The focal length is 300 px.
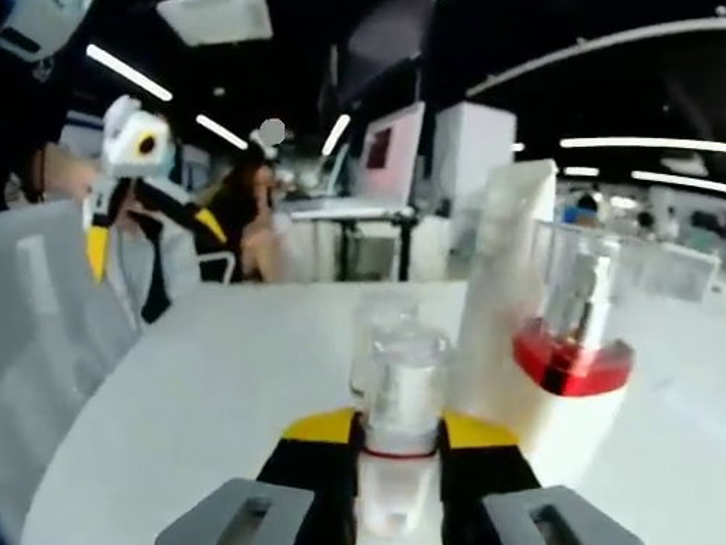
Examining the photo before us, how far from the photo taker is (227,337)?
0.33 metres

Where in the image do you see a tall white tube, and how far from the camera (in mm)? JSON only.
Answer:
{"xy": [512, 288], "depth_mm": 106}

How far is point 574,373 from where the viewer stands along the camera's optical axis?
0.07 meters

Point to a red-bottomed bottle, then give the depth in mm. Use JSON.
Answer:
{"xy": [577, 324], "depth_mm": 74}

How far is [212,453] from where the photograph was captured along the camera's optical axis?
0.17 m

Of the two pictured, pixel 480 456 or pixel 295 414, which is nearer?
pixel 480 456

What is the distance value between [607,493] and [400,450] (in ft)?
0.56

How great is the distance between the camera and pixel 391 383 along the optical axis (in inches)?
3.60

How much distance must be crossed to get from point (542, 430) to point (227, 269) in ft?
5.37

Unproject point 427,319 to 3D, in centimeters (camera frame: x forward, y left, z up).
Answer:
(41.9, -9.0, -6.7)

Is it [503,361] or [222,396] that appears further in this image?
[222,396]

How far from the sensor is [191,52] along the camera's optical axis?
2641 mm

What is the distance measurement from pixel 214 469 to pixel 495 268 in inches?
8.07

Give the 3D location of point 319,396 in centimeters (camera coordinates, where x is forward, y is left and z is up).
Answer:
(24.5, 3.9, -10.5)

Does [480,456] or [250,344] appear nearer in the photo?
[480,456]

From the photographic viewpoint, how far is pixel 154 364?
0.26 meters

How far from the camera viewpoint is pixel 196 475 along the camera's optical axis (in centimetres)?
14.3

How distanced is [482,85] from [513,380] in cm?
458.7

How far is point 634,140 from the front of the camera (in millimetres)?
2915
